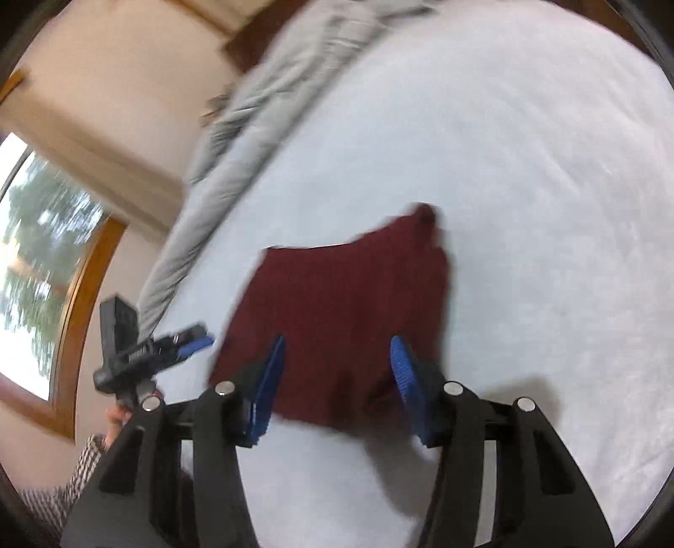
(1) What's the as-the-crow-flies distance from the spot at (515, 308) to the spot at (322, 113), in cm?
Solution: I'd say 75.2 centimetres.
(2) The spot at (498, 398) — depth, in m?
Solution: Approximately 0.155 metres.
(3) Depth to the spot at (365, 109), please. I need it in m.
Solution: I'd say 0.516 metres.
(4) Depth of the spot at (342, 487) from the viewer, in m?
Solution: Maybe 0.201 metres.
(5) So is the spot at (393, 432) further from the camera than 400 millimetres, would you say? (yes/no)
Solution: No.
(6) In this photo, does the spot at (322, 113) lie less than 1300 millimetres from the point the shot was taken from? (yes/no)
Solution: Yes.
